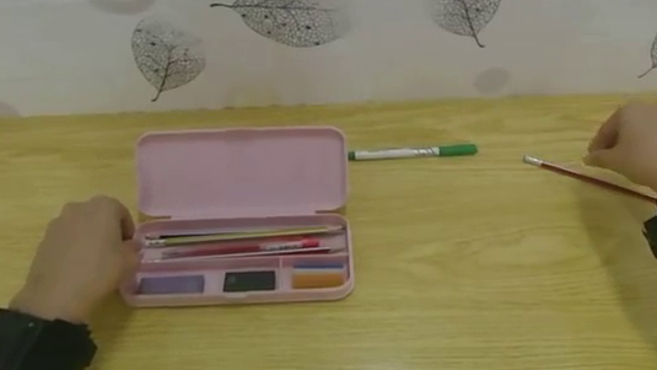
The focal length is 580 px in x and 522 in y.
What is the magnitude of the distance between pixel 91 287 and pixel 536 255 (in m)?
0.383

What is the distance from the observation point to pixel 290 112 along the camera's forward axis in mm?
695

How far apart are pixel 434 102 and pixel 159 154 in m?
0.328

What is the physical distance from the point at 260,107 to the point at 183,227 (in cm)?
20.5

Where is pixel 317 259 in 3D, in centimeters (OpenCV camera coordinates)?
(-1.0, 7.3, 54.0)

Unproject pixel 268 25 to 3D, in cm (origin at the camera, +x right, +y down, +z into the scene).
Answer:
(-6.3, -18.6, 59.5)

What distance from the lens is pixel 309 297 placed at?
0.524m

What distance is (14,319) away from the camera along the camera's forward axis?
403 millimetres

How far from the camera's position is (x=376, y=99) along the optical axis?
698 mm

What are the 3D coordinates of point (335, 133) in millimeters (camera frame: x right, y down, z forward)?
(7, -55, 560)

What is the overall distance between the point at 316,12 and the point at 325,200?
0.215 metres

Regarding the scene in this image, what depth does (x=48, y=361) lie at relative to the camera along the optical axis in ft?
1.314

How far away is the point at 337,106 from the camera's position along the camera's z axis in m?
0.695

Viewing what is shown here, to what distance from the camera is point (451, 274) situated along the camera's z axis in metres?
0.541

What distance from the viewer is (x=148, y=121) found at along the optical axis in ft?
2.247

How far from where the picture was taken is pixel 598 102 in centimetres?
68.2
